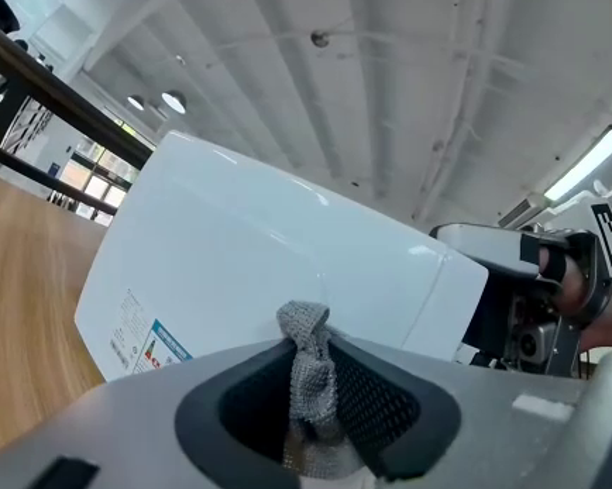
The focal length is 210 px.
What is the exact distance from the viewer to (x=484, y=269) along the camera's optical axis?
0.104 meters

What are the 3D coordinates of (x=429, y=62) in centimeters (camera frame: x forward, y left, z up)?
(181.4, -147.8, 217.7)

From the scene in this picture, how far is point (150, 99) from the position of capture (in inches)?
195.54

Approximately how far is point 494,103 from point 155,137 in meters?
8.717

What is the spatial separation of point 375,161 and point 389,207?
183.6cm

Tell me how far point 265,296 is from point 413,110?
3.653 meters

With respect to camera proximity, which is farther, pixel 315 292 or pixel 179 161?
pixel 179 161

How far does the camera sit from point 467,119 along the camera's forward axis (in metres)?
2.058

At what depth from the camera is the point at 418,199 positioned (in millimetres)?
4806

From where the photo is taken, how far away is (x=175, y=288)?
5.68 inches

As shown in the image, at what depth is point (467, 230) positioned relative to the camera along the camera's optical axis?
132 mm

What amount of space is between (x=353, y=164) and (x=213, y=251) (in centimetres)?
557.2

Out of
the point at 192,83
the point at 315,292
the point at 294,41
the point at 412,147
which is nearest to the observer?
the point at 315,292

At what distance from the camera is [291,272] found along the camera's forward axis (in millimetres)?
129

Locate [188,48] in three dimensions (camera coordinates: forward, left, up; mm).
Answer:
(3333, 2714, 4335)

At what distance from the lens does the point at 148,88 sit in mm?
4857

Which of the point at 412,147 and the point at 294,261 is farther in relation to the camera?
the point at 412,147

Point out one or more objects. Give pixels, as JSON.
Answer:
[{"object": "bunched grey knitted cloth", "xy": [312, 384]}]
